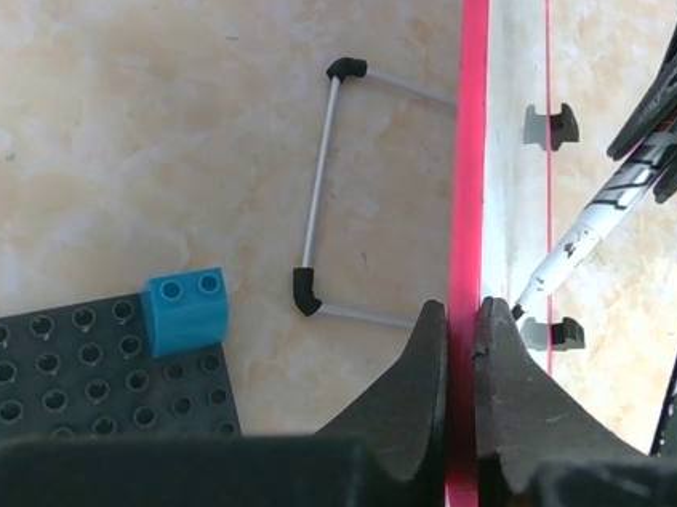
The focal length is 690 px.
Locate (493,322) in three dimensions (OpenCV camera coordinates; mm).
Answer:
(29, 13, 128)

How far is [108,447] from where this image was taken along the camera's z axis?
0.124ft

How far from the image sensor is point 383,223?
405 millimetres

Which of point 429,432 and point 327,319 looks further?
point 327,319

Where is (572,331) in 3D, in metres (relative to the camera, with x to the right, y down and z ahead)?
(0.138, 0.047, 0.393)

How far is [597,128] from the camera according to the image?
0.49 meters

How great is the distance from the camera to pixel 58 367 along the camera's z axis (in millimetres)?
319

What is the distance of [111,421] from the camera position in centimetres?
32.1

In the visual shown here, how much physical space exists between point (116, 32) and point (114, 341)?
0.530ft

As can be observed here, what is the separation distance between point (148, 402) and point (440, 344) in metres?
0.24

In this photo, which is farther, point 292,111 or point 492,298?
point 292,111

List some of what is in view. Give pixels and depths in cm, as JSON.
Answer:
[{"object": "blue brick", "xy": [181, 311], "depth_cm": 31.5}]

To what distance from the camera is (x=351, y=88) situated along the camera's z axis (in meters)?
0.42

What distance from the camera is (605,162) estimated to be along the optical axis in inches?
18.97

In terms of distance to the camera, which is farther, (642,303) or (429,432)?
(642,303)

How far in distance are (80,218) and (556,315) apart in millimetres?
277

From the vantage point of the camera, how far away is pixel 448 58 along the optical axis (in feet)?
1.48

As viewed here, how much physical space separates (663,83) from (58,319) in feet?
0.88
